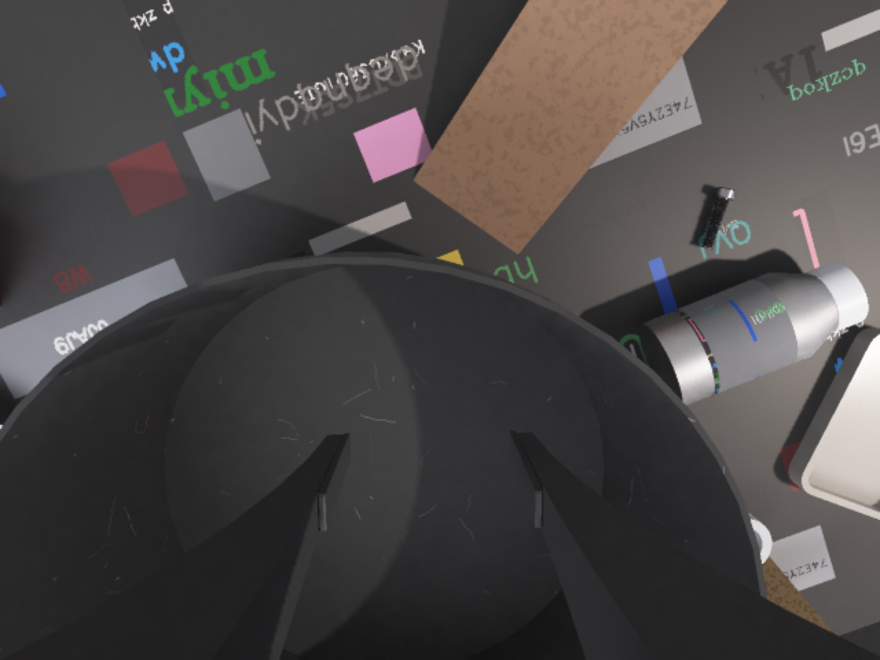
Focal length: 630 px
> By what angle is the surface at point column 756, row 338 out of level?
9 degrees
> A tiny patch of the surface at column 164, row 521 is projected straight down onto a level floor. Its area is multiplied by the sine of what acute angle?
9 degrees
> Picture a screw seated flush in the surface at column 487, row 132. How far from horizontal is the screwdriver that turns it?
66 degrees
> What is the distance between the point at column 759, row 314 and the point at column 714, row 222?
0.051m
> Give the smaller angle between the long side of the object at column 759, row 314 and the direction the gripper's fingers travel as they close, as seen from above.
22 degrees
